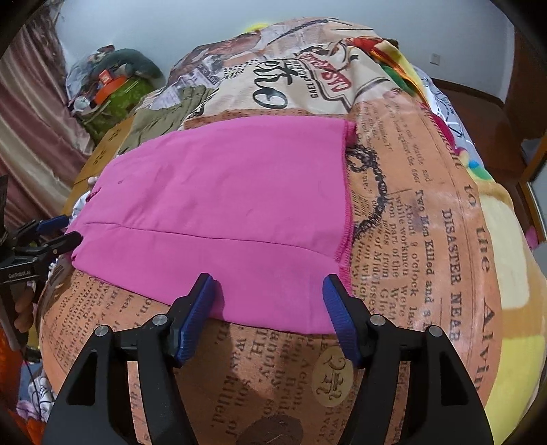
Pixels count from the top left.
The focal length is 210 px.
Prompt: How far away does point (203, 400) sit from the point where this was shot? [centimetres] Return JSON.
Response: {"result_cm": 7.7}

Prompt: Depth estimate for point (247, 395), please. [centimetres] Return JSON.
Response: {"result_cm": 8.3}

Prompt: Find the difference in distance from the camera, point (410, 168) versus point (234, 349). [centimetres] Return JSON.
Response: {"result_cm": 7.7}

